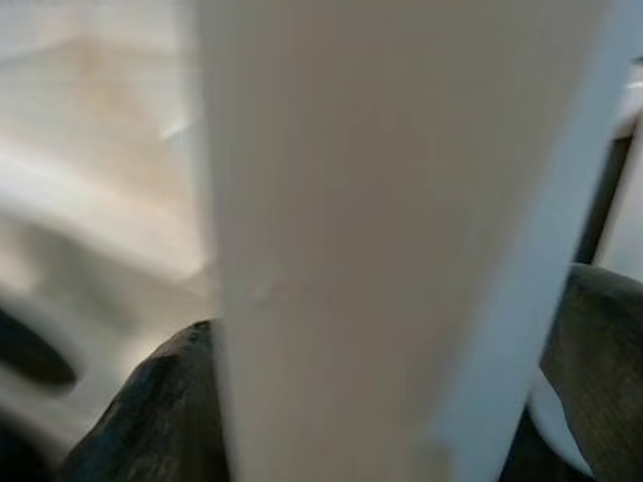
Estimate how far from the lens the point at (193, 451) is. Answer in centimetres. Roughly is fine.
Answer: 6 cm
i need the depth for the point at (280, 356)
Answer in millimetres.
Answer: 62 mm
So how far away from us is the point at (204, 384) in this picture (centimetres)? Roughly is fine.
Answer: 6 cm
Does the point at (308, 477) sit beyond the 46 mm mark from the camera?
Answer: Yes
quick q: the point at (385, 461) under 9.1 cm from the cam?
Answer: Yes
